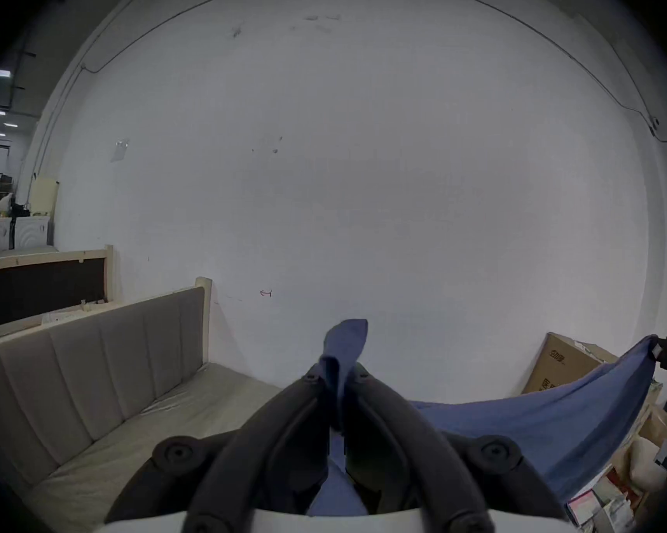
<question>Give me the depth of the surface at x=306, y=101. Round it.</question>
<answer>29 in</answer>
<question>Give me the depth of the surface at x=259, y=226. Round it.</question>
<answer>31 in</answer>
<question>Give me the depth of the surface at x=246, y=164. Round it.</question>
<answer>31 in</answer>
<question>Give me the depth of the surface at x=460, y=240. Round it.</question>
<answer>27 in</answer>
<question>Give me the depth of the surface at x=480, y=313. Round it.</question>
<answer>28 in</answer>
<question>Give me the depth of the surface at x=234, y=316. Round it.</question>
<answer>33 in</answer>
